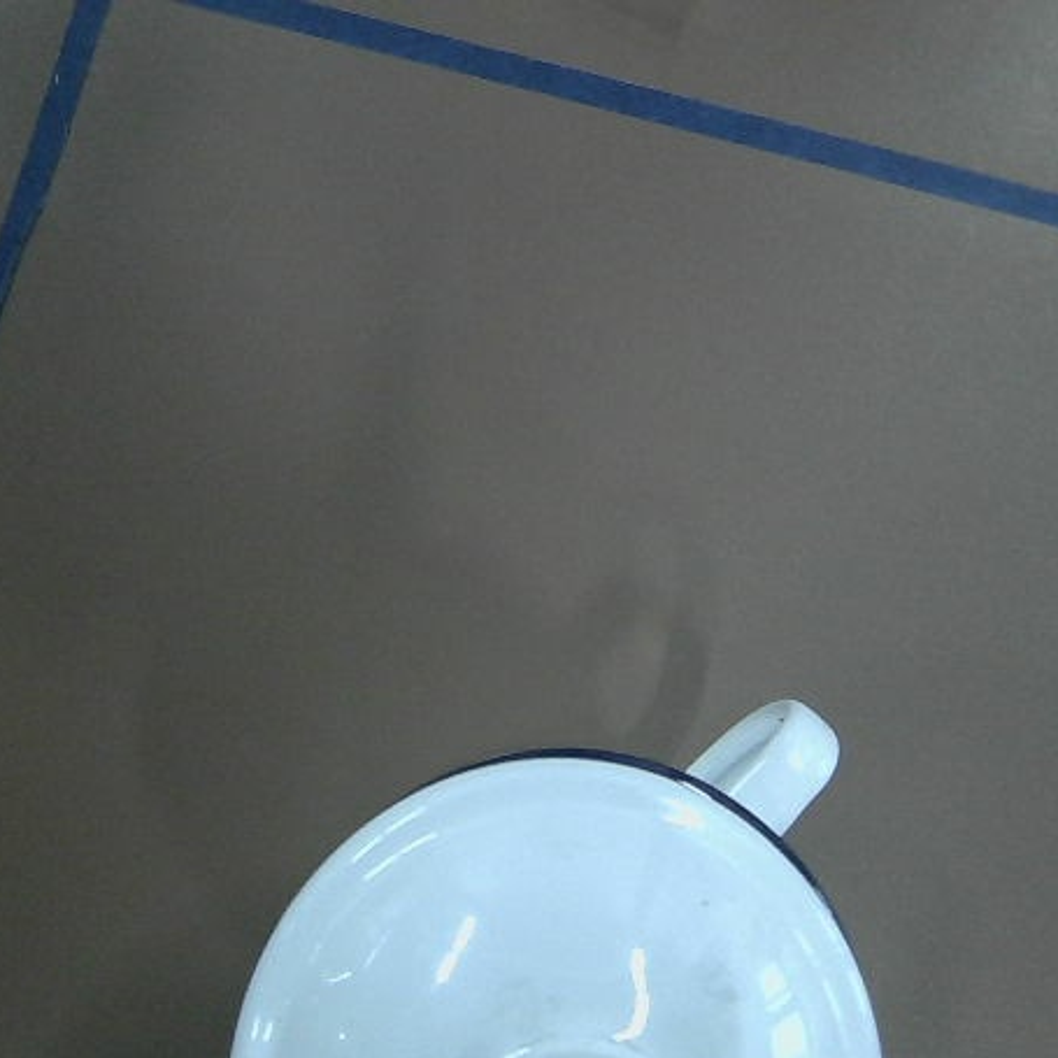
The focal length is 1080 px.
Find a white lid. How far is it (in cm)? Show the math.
Position in the image: (552, 954)
Edge pixels: (289, 908), (828, 908)
Size in the image = 828 - 289 = 539 px
Real size ≈ 9.0 cm
Depth = focal length * real size / size in the image = 1080 * 9.0 / 539 = 18.0 cm
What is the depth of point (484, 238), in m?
0.31
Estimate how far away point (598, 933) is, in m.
0.17
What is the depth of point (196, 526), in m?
0.30
